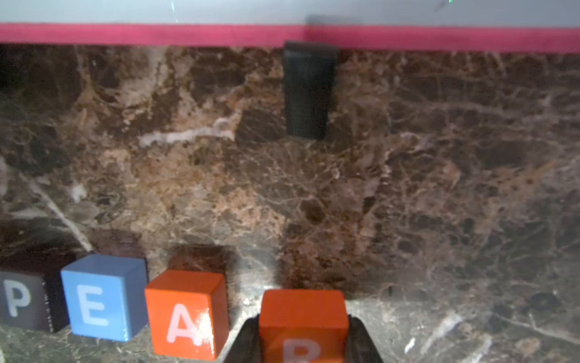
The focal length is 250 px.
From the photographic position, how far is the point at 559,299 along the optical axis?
91 mm

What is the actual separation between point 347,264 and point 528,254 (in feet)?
0.224

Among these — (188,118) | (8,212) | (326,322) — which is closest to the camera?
(326,322)

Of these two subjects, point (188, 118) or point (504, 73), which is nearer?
point (504, 73)

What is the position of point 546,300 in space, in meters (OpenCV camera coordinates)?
(0.101, 0.043, 0.092)

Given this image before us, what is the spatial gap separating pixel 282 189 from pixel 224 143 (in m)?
0.029

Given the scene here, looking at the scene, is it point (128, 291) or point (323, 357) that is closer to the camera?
point (323, 357)

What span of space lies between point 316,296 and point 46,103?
0.138 meters

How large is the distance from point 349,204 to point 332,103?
3.7cm

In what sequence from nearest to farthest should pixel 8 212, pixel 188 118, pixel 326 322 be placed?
pixel 326 322, pixel 188 118, pixel 8 212

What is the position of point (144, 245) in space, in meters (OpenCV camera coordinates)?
(-0.068, 0.028, 0.119)

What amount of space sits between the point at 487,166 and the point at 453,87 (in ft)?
0.097

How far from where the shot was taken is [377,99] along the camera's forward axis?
9.0 cm

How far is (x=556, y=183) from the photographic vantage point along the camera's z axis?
0.279 ft

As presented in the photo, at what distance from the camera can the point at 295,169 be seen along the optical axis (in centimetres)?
10.0

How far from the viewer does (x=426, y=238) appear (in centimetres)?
9.6

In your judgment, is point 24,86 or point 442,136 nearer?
point 442,136

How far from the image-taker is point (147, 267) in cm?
12.1

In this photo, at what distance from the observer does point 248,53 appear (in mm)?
95

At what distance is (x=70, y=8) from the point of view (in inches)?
2.86

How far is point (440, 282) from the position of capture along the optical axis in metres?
0.098

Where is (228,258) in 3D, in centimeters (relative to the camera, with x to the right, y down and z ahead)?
(-2.7, 3.2, 11.3)

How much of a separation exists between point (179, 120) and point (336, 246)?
0.265 feet
